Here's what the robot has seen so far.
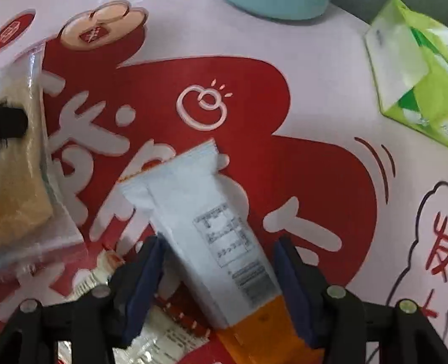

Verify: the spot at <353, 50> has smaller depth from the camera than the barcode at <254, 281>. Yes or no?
no
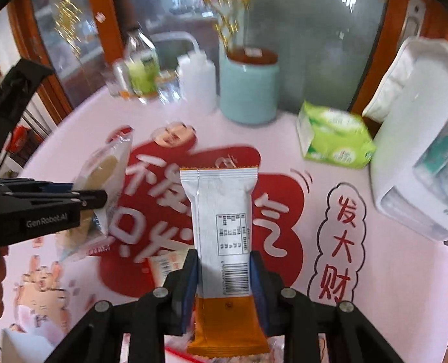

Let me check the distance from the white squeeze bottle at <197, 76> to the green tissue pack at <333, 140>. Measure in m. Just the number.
0.267
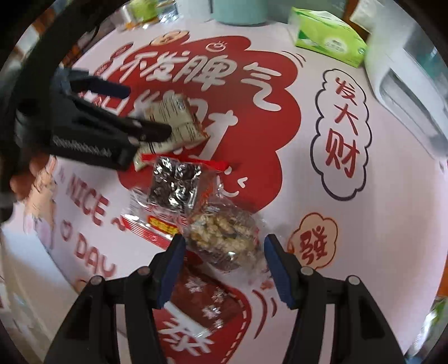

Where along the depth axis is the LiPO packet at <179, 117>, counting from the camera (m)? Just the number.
0.148
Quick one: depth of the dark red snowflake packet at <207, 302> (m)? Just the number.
0.116
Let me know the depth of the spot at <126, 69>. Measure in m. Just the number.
0.200
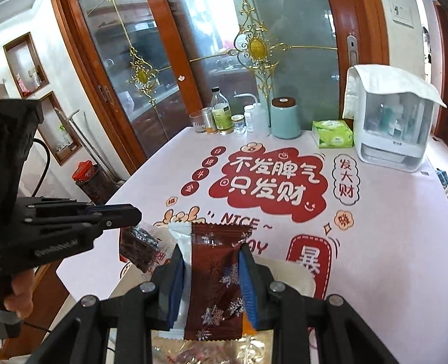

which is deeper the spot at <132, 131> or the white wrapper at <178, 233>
spot at <132, 131>
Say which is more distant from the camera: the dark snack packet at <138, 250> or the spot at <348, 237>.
spot at <348, 237>
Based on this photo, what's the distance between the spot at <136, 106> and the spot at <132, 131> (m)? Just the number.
0.204
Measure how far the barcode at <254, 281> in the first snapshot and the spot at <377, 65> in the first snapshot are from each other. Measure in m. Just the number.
0.188
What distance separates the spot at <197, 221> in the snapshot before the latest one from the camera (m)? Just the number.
0.112
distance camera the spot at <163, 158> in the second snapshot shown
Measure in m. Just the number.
0.329
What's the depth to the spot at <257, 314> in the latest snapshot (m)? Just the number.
0.063
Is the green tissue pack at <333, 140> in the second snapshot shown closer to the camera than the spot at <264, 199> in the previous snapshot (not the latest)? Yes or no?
no
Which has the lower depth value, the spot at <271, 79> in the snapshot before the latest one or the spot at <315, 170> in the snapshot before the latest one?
spot at <315, 170> in the snapshot before the latest one
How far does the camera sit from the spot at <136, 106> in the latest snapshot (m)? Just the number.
1.114
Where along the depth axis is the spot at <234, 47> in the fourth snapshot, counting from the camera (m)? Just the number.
0.632
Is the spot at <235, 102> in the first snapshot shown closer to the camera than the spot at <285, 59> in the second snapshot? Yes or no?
yes
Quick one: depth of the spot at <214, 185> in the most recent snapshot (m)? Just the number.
0.580
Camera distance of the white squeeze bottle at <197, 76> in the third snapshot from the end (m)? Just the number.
0.338
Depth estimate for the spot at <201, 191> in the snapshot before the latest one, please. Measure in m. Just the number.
0.128
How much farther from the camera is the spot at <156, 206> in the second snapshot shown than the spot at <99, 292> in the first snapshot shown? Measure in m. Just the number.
0.200
